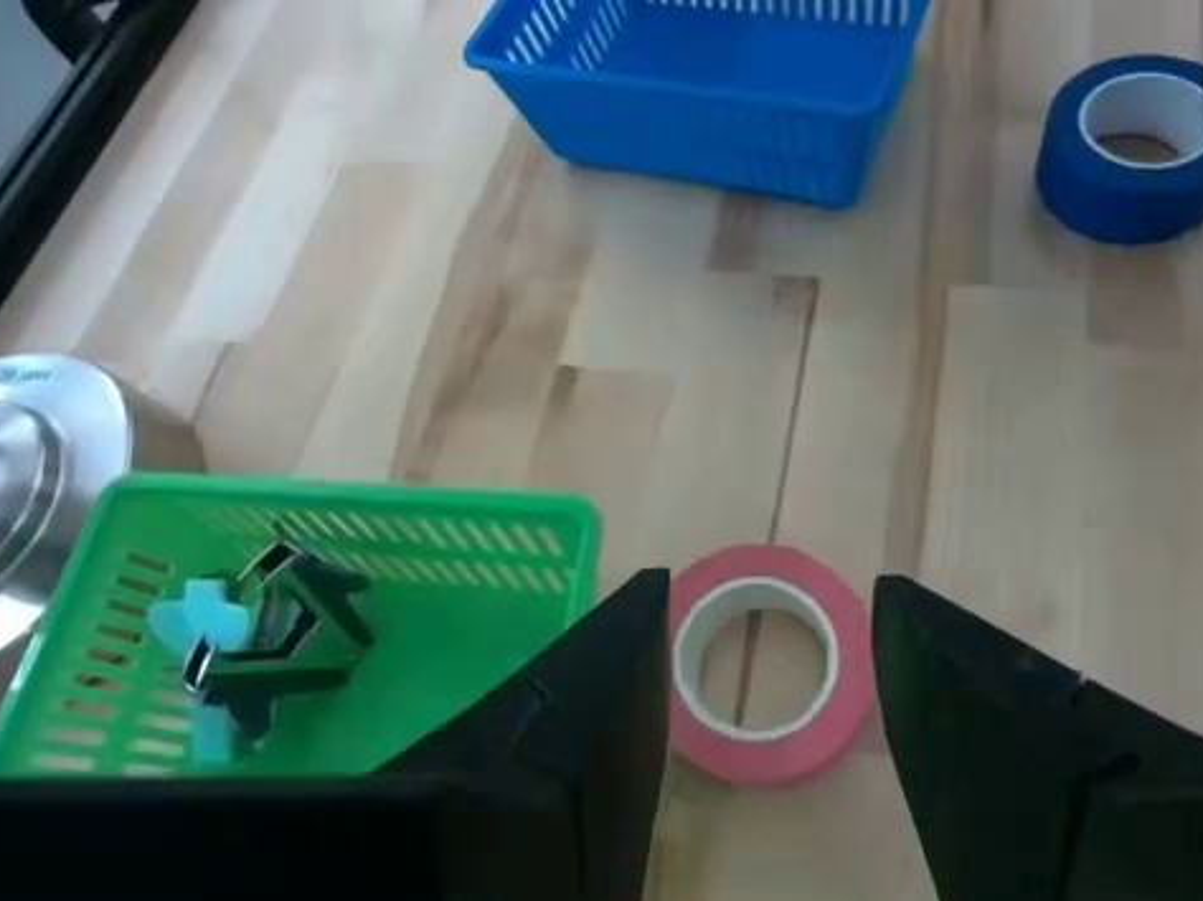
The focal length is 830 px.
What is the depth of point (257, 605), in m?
0.226
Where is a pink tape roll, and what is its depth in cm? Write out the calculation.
Position in the image: (749, 579)
Edges: (771, 546), (771, 782)
Span in the image = 782 - 546 = 236 px
Real span ~ 6.0 cm
Distance from the camera = focal length * real span / span in the image = 830 * 6.0 / 236 = 21.1 cm
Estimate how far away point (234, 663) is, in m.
0.216
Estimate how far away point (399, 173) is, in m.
0.352
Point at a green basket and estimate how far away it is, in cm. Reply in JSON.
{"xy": [478, 559], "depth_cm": 23.6}
